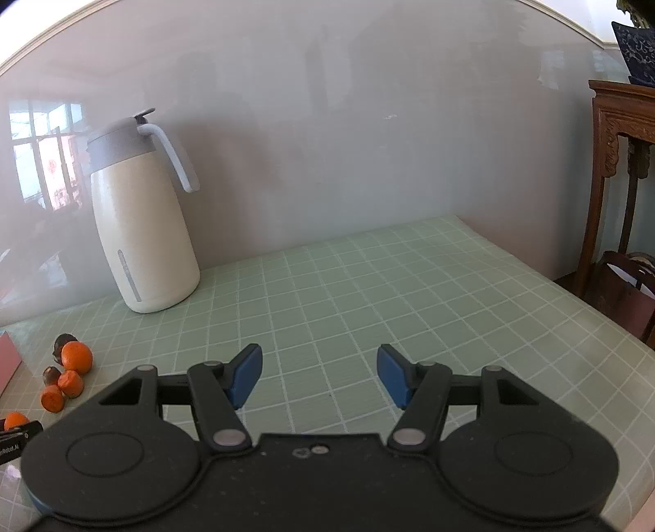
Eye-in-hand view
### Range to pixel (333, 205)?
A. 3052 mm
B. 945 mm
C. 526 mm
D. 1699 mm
C. 526 mm

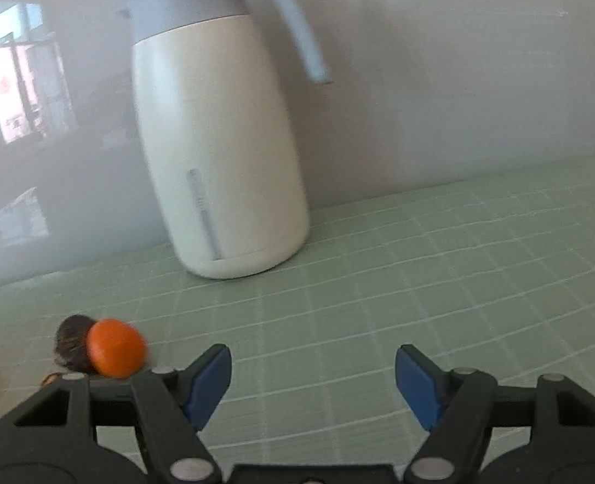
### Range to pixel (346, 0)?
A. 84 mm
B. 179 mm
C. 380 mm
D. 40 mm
C. 380 mm

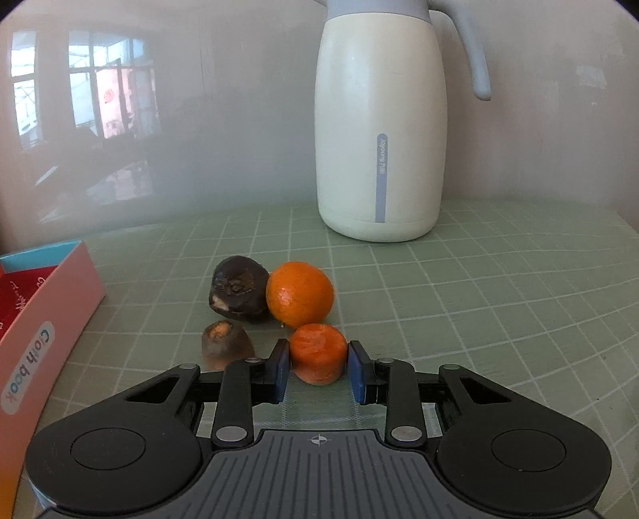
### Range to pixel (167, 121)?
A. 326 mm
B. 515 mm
A. 326 mm

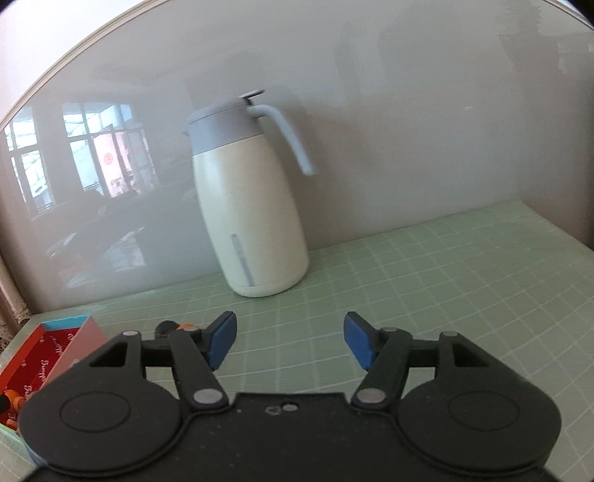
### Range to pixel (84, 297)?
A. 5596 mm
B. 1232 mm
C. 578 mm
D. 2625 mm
C. 578 mm

